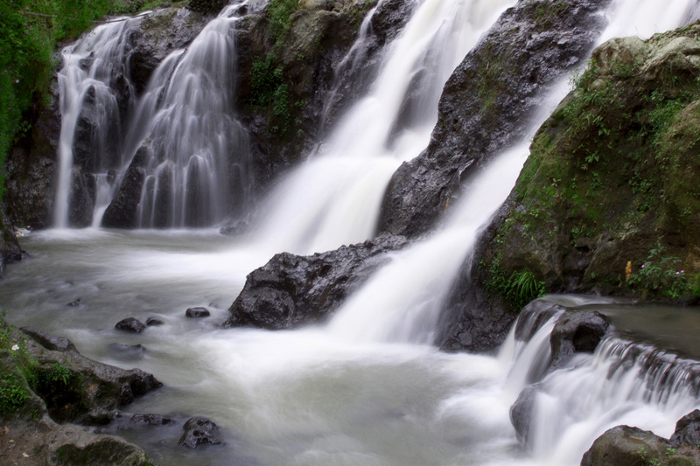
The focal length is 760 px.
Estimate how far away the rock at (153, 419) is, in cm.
582.8
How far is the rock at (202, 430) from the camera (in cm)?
559.8
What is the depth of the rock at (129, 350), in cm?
750.0
